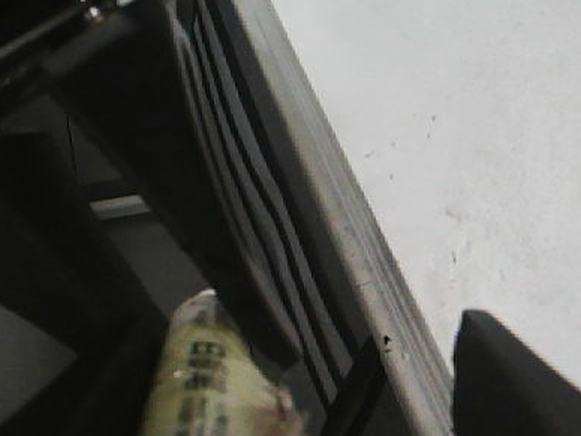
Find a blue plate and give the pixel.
I don't see any blue plate in this image.
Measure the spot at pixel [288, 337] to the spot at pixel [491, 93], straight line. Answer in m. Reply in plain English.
In the real scene, the spot at pixel [288, 337] and the spot at pixel [491, 93] are separated by 0.168 meters, point to point.
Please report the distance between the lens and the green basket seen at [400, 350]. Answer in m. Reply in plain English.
This photo doesn't show any green basket.
